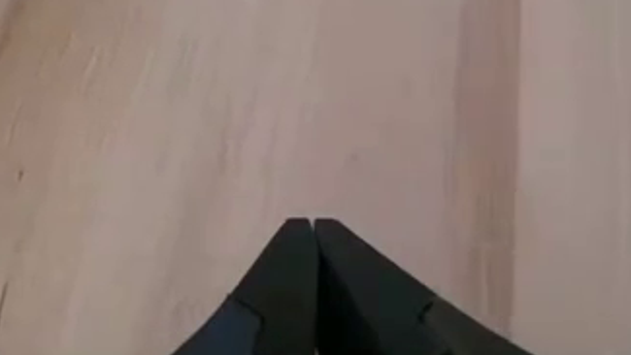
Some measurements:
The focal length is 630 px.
Measured from the camera, the closer of point (66, 12) and point (430, 301) is point (430, 301).
From where the picture was taken, point (220, 225) is about 14 centimetres away.
In this image, the depth of point (169, 290) is roughly 14 centimetres.
The estimated depth of point (558, 115) from the camera is 15 centimetres.
From the lens, point (494, 90) is about 15 centimetres away.
The distance between the camera and point (534, 142) comes out to 14 centimetres.
